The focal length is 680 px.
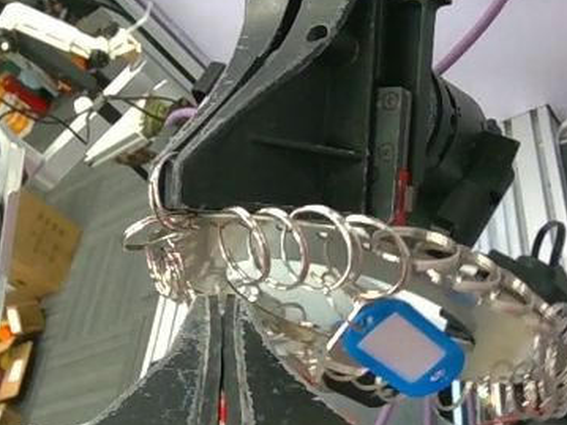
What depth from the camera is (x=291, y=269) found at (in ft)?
0.58

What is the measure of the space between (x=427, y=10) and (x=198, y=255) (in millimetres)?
126

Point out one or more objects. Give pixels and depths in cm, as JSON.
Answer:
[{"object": "blue tag", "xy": [400, 345], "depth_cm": 17.8}]

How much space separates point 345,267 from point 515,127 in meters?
0.68

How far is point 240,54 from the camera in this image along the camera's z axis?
238 millimetres

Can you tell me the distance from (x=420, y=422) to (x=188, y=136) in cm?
52.7

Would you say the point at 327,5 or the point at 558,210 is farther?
the point at 558,210

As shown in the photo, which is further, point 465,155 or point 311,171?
point 465,155

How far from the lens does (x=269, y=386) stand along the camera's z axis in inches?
3.73

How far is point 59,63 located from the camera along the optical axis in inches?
51.60

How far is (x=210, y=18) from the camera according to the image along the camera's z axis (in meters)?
0.72

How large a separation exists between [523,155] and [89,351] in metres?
2.16

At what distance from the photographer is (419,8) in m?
0.25

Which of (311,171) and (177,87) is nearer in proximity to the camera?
(311,171)

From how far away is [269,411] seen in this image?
0.09m

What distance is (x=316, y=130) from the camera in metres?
0.24

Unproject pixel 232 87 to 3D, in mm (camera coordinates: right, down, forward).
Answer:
(-17, -40, 219)

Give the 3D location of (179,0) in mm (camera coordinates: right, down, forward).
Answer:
(-110, -221, 711)
